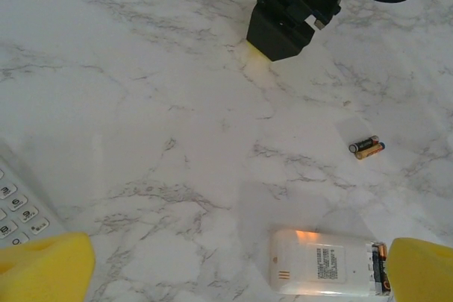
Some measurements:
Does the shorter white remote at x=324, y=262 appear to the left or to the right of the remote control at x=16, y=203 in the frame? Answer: Right.
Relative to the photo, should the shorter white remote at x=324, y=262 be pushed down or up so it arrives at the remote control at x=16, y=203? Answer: Up.
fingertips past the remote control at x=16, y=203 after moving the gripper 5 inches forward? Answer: Yep.
